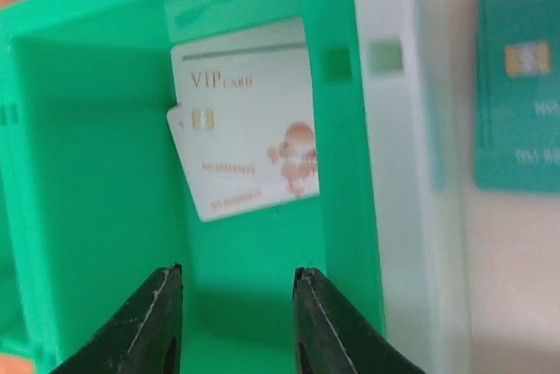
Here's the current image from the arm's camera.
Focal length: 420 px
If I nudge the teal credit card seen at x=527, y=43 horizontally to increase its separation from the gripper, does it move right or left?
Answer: Right
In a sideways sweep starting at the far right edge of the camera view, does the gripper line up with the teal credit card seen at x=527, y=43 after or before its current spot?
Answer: Before
